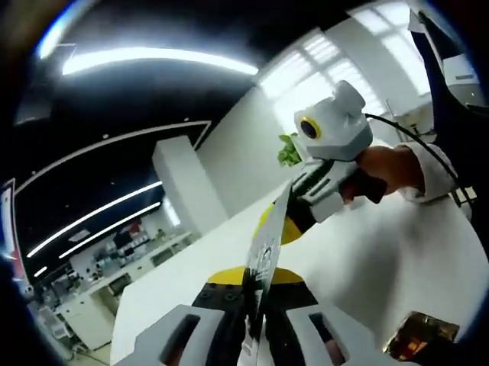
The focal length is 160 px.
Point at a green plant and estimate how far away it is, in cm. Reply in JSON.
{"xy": [287, 156], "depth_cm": 115.2}
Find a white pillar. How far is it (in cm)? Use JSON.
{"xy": [191, 192], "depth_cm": 276.7}
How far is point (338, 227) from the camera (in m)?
0.261
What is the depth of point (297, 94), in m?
2.196
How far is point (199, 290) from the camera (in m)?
0.294
